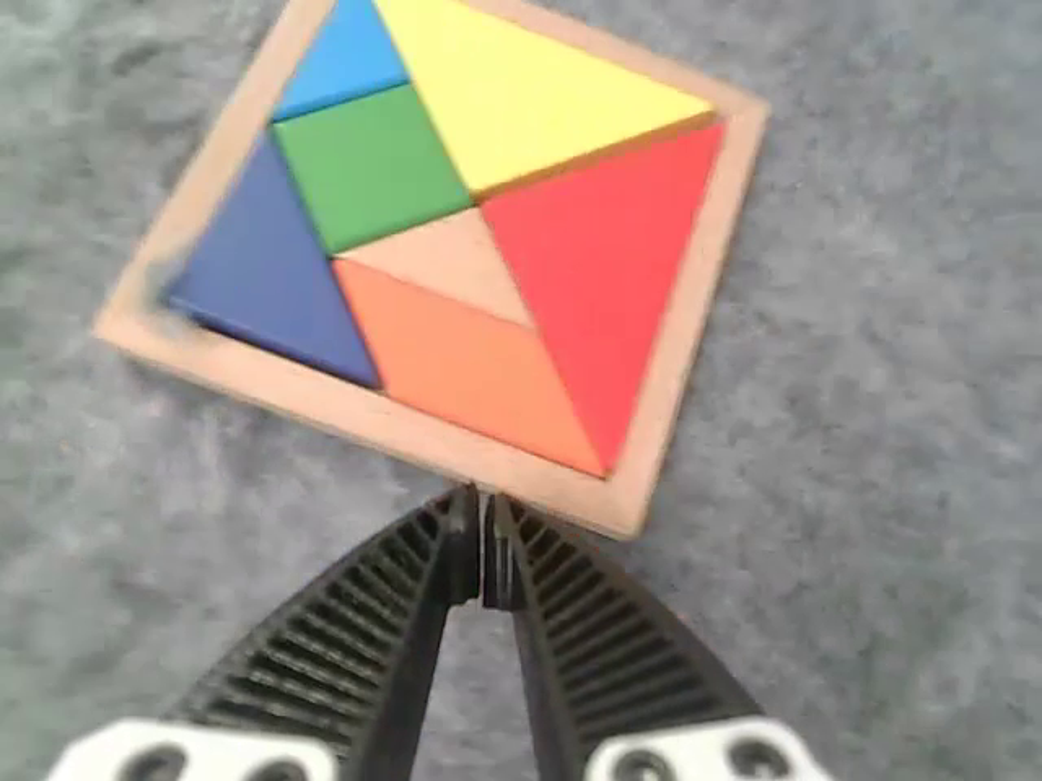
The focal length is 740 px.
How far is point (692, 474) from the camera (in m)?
0.170
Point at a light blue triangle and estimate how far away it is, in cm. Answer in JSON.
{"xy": [352, 61], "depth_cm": 18.4}
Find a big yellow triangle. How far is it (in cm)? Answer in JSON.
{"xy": [518, 101], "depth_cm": 18.5}
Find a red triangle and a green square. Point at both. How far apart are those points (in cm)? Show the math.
Red triangle: pixel (591, 239), depth ≈ 17.5 cm
Green square: pixel (375, 174), depth ≈ 17.5 cm
Gap across the image ≈ 5.3 cm
Depth gap = 17.5 - 17.5 = 0.0 cm
Total distance = √(gap across the image² + depth gap²) = √(5.3² + 0.0²) = 5.3 cm
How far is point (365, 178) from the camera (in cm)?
17.4
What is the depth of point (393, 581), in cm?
10.4
